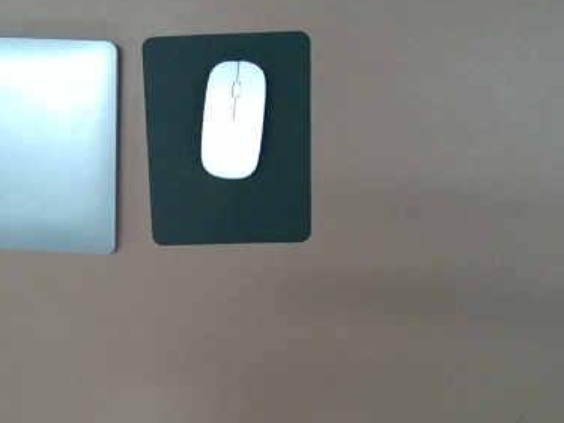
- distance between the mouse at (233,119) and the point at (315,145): 8.7 centimetres
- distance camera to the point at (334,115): 59.5 centimetres
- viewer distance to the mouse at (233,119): 57.1 centimetres
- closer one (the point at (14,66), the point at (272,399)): the point at (14,66)
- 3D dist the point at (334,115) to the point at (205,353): 28.5 centimetres
